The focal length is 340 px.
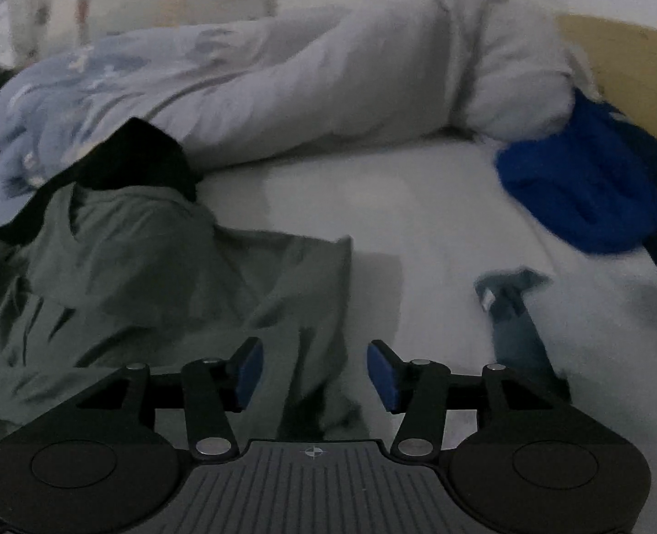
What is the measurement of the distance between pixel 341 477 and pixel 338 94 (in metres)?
0.516

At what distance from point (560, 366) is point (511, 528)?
0.154m

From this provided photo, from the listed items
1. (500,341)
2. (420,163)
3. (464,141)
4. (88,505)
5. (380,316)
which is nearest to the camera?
(88,505)

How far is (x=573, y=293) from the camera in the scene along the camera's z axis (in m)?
0.168

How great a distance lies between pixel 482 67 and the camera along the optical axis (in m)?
0.510

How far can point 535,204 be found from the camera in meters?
0.402

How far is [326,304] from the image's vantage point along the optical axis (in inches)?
10.11

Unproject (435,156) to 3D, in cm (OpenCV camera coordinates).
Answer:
(18.3, -18.6, 54.8)

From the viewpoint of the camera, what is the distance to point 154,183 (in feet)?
1.179

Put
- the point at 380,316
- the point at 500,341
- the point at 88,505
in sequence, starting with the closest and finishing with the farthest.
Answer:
the point at 88,505
the point at 500,341
the point at 380,316

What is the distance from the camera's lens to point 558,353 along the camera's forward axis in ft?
0.514

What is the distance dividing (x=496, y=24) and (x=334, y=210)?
476 mm

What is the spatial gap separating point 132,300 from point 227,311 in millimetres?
77

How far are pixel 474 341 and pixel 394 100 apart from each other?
0.420 m

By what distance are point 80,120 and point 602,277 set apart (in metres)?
0.771

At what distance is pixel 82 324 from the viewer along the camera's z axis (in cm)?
21.4

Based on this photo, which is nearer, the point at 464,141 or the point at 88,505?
the point at 88,505

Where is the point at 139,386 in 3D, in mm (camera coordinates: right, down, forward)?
(-46, 30, 72)

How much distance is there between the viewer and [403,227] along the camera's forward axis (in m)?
0.385

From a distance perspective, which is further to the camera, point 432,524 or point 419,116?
point 419,116

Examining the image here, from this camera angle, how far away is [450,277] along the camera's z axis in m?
0.314

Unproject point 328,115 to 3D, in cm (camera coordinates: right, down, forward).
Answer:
(0.1, -23.0, 49.3)
